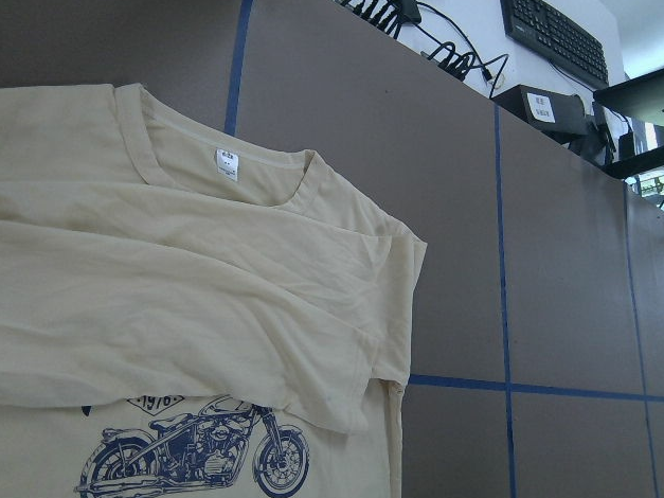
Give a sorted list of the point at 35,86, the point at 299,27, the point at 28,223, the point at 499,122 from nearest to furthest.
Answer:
the point at 28,223 < the point at 35,86 < the point at 299,27 < the point at 499,122

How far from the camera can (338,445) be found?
436 mm

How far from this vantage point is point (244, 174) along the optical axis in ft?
1.418

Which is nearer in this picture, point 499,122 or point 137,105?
point 137,105

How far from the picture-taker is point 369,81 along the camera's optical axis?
1.835 ft

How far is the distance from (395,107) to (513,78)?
0.515 m

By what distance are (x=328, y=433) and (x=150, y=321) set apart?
18.6 centimetres

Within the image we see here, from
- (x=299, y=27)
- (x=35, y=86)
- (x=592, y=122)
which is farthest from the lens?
(x=592, y=122)

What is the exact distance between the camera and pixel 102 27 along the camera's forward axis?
1.251 feet

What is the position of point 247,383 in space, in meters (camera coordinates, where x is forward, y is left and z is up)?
(0.390, 0.067, -0.107)

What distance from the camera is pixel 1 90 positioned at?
329 millimetres

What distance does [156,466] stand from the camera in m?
0.339

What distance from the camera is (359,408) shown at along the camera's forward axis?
0.444 meters

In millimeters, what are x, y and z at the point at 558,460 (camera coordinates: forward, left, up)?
(638, -297, -277)

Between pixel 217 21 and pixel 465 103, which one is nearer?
pixel 217 21

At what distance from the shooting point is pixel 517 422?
600mm

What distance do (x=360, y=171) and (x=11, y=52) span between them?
1.036 feet

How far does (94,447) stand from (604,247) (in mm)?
829

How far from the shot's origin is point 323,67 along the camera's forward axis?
519 millimetres

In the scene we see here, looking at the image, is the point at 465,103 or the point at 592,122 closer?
the point at 465,103

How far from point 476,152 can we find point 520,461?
396mm

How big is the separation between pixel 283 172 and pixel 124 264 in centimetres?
17.2

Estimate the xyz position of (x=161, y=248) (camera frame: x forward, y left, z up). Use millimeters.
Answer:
(367, 127, 0)
